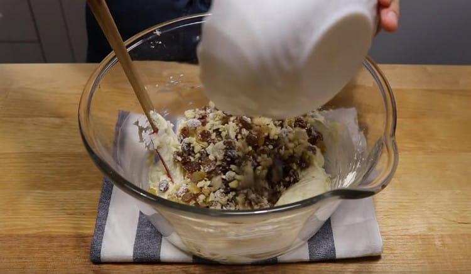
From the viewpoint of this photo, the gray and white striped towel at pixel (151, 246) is 64.5cm away.
